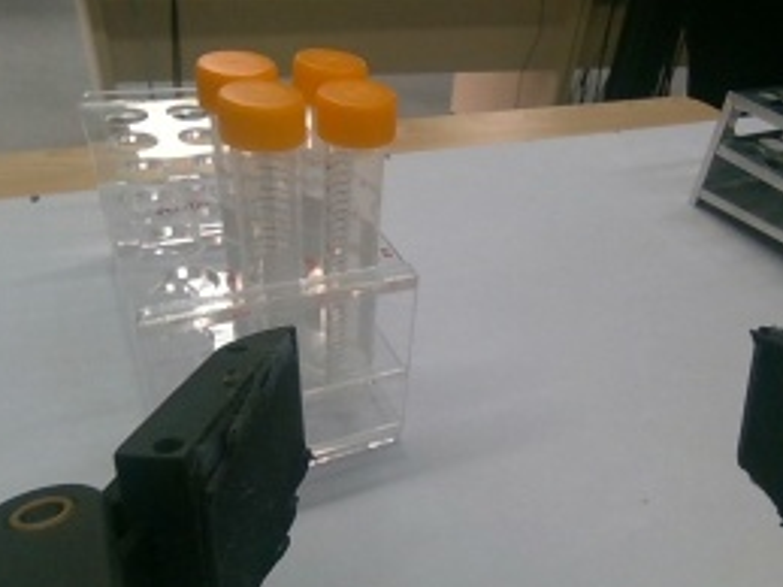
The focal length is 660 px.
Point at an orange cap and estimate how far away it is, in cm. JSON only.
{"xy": [258, 107], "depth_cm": 15.4}
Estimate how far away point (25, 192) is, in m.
0.373
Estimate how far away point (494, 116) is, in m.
0.559
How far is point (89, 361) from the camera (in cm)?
25.1
